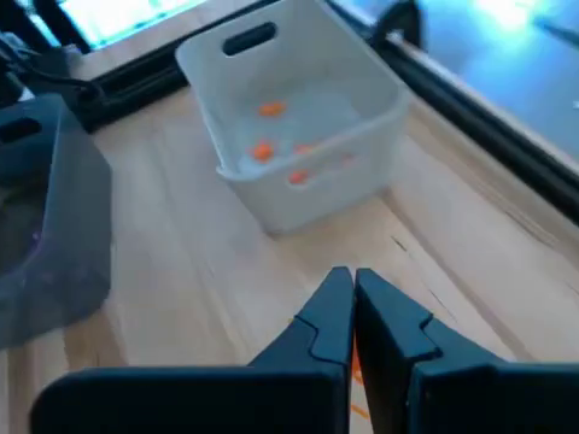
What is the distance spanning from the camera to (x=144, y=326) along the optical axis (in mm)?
303

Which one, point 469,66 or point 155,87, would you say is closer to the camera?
point 155,87

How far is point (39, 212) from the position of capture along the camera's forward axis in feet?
1.316

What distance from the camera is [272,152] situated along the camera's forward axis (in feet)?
1.202

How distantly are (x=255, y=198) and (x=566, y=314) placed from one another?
0.213 meters

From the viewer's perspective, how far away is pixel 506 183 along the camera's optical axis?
11.52 inches

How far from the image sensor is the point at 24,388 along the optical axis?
298mm

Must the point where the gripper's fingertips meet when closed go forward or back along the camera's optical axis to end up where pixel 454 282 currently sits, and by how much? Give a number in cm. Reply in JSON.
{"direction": "forward", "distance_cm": 15.3}

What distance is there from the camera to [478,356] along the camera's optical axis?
0.191 feet

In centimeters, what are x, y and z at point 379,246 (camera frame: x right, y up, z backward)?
(6.8, -2.2, -29.0)

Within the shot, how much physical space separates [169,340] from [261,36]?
0.296 metres

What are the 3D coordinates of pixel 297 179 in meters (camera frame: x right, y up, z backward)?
(0.006, 0.026, -0.265)

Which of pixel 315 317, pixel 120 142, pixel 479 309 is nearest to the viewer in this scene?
pixel 315 317

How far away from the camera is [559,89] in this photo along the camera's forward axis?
1473 mm

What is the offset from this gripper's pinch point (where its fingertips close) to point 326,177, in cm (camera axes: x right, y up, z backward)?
(0.7, 4.6, -16.5)

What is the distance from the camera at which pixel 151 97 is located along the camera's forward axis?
46.3 centimetres

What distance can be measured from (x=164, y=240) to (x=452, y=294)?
0.773ft

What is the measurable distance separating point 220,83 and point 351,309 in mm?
359

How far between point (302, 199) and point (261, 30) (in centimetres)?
20.7

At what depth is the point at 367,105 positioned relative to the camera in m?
0.343

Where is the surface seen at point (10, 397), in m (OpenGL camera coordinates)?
(-0.200, -0.130, -0.297)

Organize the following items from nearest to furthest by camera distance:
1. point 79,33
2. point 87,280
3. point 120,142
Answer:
point 87,280 → point 120,142 → point 79,33

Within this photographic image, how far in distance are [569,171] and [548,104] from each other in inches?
58.38

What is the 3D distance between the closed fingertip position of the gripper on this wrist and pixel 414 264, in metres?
0.182

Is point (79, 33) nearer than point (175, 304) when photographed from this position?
No

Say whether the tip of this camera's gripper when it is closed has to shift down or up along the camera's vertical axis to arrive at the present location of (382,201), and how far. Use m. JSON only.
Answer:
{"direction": "up", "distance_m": 0.031}

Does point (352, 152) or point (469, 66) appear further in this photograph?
point (469, 66)
